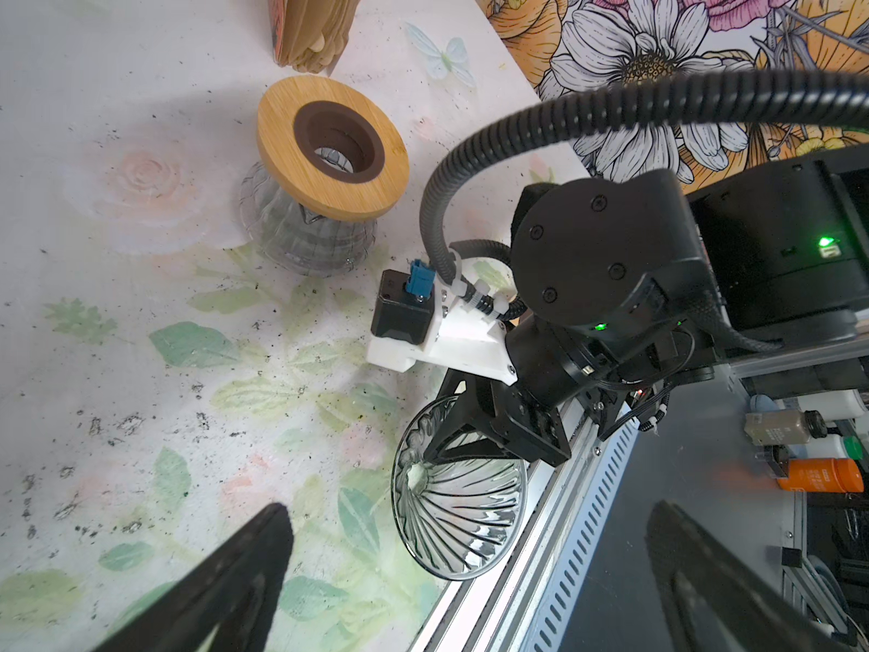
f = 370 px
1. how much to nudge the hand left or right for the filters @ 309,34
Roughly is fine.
Roughly 6 inches to the left for the filters @ 309,34.
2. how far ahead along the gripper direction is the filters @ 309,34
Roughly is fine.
15 inches forward.
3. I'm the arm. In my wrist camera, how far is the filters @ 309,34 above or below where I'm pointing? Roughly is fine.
6 inches up in the tool frame.
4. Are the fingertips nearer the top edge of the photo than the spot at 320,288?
No.
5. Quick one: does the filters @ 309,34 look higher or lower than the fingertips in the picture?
In the picture, the filters @ 309,34 appears higher than the fingertips.
